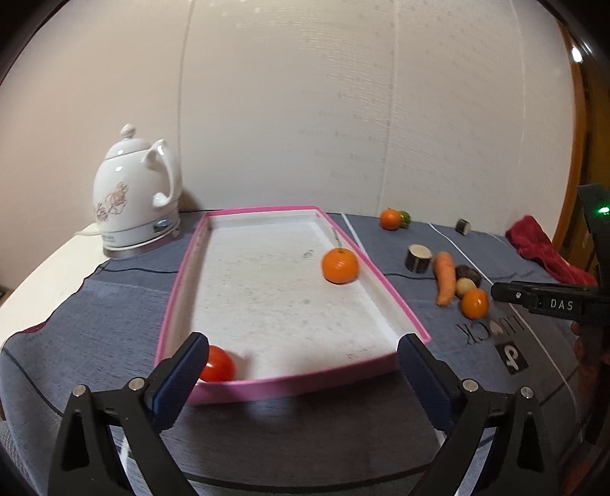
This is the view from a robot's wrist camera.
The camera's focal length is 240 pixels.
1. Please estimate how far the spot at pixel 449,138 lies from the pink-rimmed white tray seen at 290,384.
0.499 m
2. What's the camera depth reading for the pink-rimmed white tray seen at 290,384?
0.125 m
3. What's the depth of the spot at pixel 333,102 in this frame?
0.330 m
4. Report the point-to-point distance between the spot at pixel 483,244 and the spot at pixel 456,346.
0.343 m
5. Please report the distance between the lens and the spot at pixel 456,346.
0.173 m
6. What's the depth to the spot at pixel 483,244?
0.387 m
